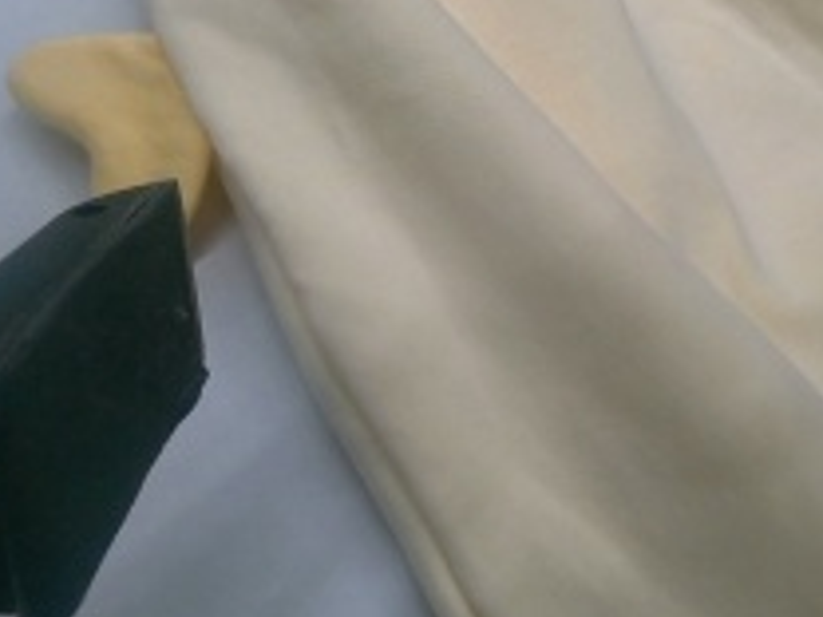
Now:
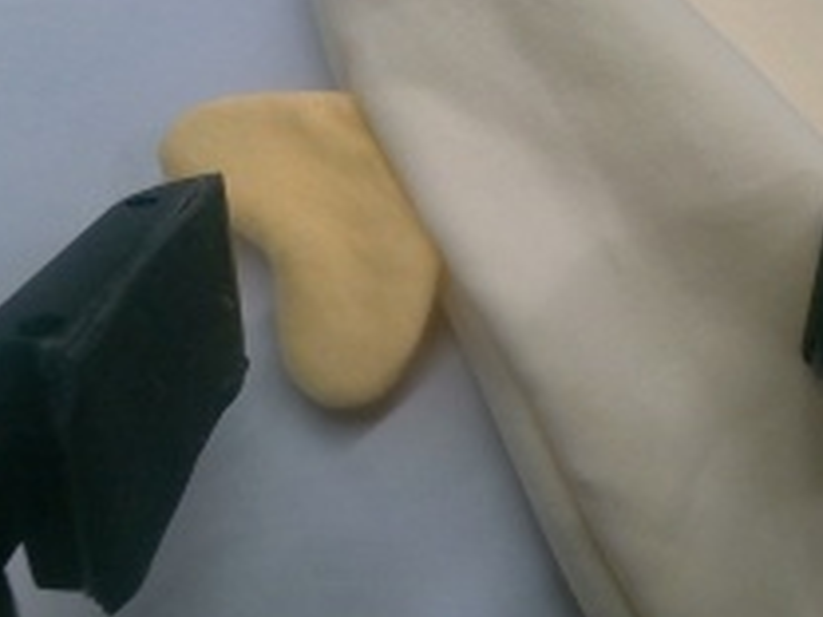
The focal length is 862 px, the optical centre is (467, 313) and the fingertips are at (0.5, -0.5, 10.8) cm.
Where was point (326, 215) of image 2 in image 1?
[129, 118]
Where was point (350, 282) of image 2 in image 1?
[144, 164]
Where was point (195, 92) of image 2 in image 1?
[38, 35]
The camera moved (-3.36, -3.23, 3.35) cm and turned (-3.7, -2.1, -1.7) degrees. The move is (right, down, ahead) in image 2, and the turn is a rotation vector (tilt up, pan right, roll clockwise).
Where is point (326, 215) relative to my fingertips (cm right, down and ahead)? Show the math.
Match in image 1: (129, 118)
Lens distortion: small
Without the rotation = (129, 118) rotated by (3.7, 2.1, 1.7) degrees = (166, 52)
Shift in y = 52 - 215 = -163 px
Pixels from centre = 52 - 313 = -261 px
Depth = (focal length × move down - pixels from centre × move ahead) / shift = (862 × (-3.23) - (-261) × 3.35) / (-163) = (-2784.26 - (-874.35)) / (-163) = -1909.91 / (-163) = 11.7 cm
Right of the camera = (x - centre x) × depth / focal length = (326 - 467) × 11.7 / 862 = -1.9 cm
Down from the camera = (y - centre y) × depth / focal length = (215 - 313) × 11.7 / 862 = -1.3 cm
From the fingertips = (right, down, depth) - fingertips = (-1.9, -1.3, 11.7) - (0.5, -0.5, 10.8) = (-2.4, -0.8, 0.9) cm
Is that point where the fingertips would close? maybe
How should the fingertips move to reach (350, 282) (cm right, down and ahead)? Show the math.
Match in image 1: (144, 164)
Lens distortion: small
Without the rotation = (144, 164) rotated by (3.7, 2.1, 1.7) degrees = (181, 99)
Shift in y = 99 - 282 = -183 px
Pixels from centre = 99 - 313 = -214 px
Depth = (focal length × move down - pixels from centre × move ahead) / shift = (862 × (-3.23) - (-214) × 3.35) / (-183) = (-2784.26 - (-716.9)) / (-183) = -2067.36 / (-183) = 11.3 cm
Right of the camera = (x - centre x) × depth / focal length = (350 - 467) × 11.3 / 862 = -1.5 cm
Down from the camera = (y - centre y) × depth / focal length = (282 - 313) × 11.3 / 862 = -0.4 cm
From the fingertips = (right, down, depth) - fingertips = (-1.5, -0.4, 11.3) - (0.5, -0.5, 10.8) = (-2.0, 0.1, 0.5) cm
Is that point where the fingertips would close? maybe
